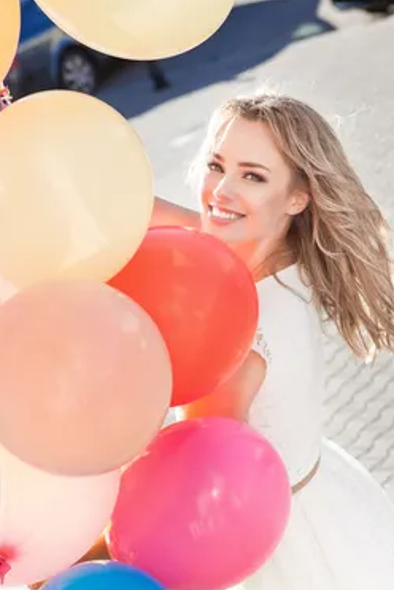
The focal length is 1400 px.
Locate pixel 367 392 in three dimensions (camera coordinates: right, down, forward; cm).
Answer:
(85, 48, 695)

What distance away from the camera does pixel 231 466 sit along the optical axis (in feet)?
8.77

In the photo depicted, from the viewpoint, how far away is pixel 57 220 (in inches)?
97.8

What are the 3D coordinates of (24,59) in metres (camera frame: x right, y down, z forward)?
(-1.77, -2.41, 14.53)

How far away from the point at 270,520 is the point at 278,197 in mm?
798

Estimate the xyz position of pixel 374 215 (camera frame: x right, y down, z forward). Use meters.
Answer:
(0.42, -0.19, 3.35)

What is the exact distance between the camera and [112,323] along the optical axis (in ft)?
7.96

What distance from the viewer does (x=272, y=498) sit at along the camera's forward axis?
8.94ft

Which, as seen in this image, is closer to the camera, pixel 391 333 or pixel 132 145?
pixel 132 145

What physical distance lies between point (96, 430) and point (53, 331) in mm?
184

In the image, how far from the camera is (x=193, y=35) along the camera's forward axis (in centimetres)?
272

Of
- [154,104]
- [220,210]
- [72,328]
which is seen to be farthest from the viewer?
[154,104]

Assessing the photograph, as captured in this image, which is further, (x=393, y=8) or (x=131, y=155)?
(x=393, y=8)

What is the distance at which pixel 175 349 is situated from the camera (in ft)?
8.60

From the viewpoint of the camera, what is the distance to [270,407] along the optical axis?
3.19 metres

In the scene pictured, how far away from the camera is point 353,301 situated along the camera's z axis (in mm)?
3325

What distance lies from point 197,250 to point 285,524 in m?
0.59

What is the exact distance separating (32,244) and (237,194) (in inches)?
30.1

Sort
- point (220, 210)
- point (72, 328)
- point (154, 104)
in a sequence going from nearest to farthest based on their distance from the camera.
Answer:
point (72, 328) → point (220, 210) → point (154, 104)

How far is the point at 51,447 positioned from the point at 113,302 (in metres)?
0.27

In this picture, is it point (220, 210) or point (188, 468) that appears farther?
point (220, 210)

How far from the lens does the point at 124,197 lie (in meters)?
2.54

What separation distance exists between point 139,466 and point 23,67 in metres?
12.2
